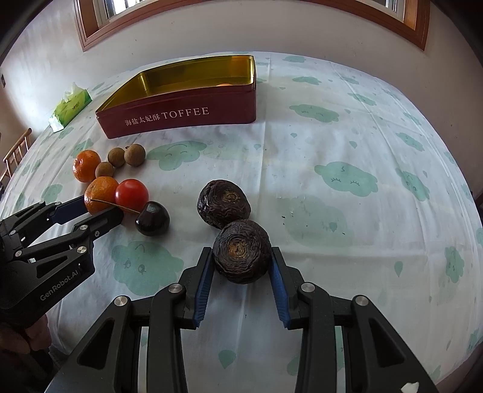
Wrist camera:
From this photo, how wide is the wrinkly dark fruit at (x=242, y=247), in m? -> 0.034 m
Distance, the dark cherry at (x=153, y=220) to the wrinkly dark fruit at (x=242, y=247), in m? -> 0.070 m
